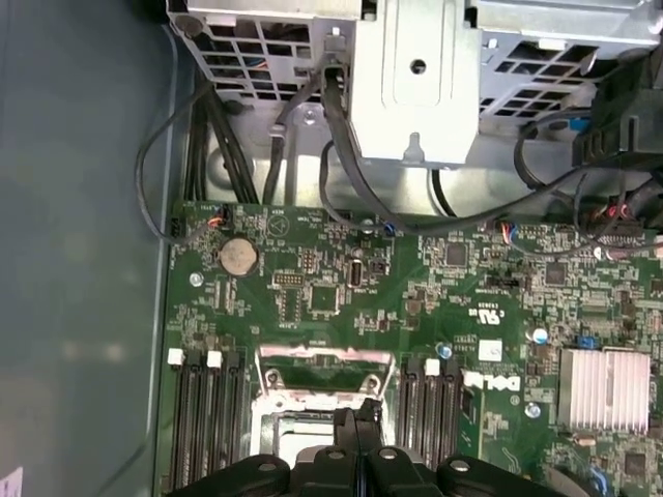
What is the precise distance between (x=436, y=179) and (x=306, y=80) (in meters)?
0.093

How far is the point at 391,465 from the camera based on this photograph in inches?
4.12

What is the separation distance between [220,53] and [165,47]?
0.154 feet

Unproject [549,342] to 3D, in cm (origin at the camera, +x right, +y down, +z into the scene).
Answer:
(12.7, 5.1, 23.6)

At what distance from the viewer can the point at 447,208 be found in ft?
0.786

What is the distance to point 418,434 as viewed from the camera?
0.756 ft

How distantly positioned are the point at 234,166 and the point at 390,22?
125 mm

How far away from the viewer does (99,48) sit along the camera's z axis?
0.520ft

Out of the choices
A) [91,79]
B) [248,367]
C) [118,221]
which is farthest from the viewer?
[248,367]

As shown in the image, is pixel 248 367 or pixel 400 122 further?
pixel 248 367

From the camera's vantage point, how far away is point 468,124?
0.508ft

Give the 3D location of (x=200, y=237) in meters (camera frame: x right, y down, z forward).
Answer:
(-0.074, -0.009, 0.234)

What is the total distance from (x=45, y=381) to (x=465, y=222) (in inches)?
8.00

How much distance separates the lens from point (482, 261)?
0.237 metres

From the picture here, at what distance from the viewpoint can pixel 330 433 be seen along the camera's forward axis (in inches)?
8.82

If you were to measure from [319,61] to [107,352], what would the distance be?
0.163 metres

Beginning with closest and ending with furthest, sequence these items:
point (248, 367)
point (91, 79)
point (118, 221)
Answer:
1. point (91, 79)
2. point (118, 221)
3. point (248, 367)

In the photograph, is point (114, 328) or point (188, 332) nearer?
point (114, 328)

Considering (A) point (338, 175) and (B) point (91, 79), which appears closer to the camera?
(B) point (91, 79)

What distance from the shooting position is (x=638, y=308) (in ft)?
0.780

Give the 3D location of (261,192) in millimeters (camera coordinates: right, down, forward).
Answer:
(-42, -38, 251)

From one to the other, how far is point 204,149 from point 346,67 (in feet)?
0.379

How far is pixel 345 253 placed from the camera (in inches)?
9.27
